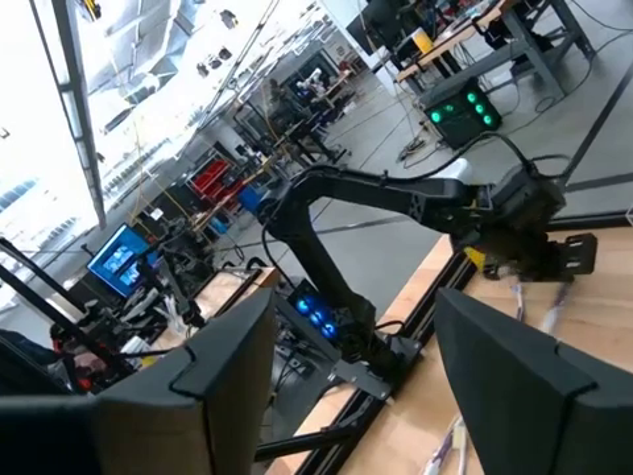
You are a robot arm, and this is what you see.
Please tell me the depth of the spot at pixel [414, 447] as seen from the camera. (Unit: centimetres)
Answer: 64.0 centimetres.
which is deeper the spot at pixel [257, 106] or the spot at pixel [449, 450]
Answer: It's the spot at pixel [257, 106].
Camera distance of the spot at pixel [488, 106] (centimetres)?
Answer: It's about 347.2 centimetres away.
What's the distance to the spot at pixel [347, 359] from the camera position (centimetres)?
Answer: About 76.2 centimetres from the camera.
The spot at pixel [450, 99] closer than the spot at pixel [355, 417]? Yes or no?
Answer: No.
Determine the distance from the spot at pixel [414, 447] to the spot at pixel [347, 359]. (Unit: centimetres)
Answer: They're about 18.2 centimetres apart.
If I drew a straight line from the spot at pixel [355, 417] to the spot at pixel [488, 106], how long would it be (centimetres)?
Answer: Roughly 333.7 centimetres in a straight line.
